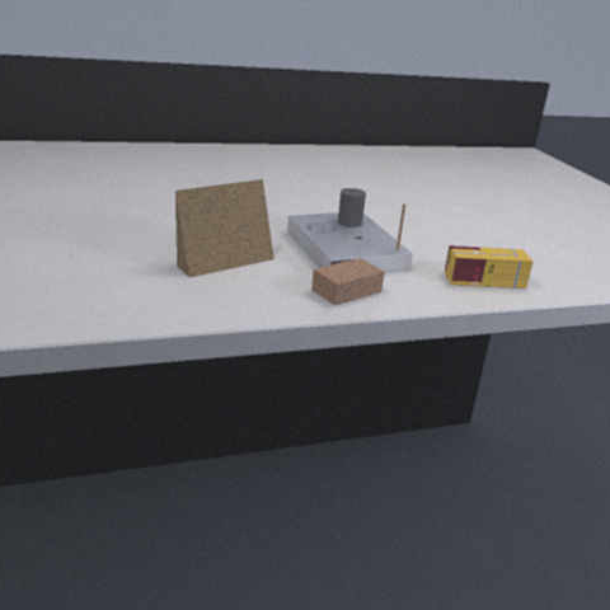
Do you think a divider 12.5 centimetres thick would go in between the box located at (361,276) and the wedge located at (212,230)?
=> No.
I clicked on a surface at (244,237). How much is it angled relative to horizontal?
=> 71 deg.
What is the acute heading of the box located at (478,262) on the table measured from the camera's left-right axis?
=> 2 deg.
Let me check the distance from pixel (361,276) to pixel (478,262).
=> 14.6 centimetres.
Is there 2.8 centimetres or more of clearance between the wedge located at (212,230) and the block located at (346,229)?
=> Yes.
